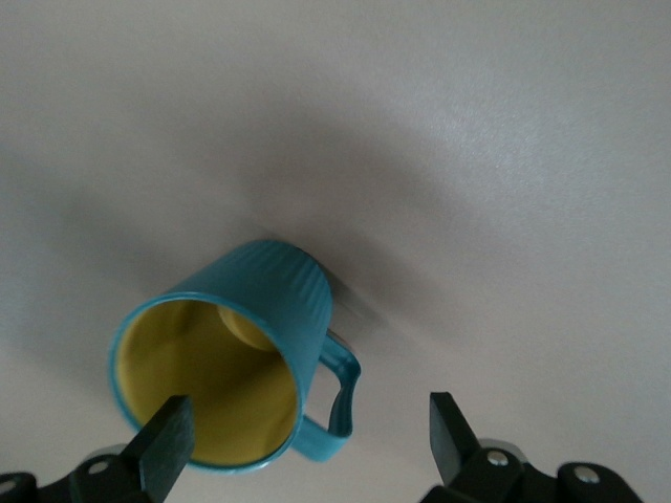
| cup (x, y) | (x=267, y=315) |
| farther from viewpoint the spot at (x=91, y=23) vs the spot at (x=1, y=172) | spot at (x=1, y=172) |
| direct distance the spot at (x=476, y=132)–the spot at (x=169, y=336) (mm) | 191 |
